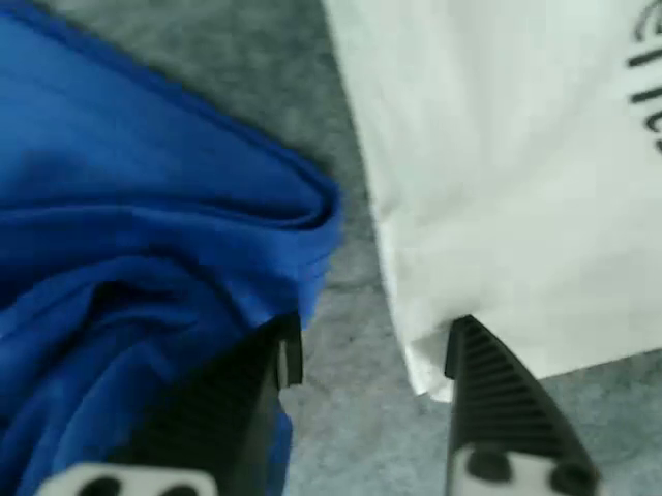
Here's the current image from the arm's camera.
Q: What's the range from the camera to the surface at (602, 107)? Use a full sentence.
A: The surface at (602, 107) appears at a camera distance of 119mm.
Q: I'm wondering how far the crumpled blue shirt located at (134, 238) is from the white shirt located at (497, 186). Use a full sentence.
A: The estimated distance from the crumpled blue shirt located at (134, 238) to the white shirt located at (497, 186) is 96mm.
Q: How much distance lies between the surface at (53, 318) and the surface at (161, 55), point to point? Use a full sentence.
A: Measured point to point, the surface at (53, 318) and the surface at (161, 55) are 59mm apart.
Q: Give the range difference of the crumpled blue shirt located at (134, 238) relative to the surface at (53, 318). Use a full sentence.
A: With the surface at (53, 318) set to zero depth, the crumpled blue shirt located at (134, 238) sits at 21mm.
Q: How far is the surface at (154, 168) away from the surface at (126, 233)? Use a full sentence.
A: Measured point to point, the surface at (154, 168) and the surface at (126, 233) are 18mm apart.
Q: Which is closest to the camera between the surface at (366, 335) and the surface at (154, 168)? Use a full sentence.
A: For the surface at (366, 335) versus the surface at (154, 168), closer to the camera is the surface at (154, 168).
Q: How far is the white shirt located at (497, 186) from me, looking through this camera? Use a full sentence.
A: The picture puts the white shirt located at (497, 186) at a depth of 128mm.
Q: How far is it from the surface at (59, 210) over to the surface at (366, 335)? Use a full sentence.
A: The vector from the surface at (59, 210) to the surface at (366, 335) has a length of 94mm.
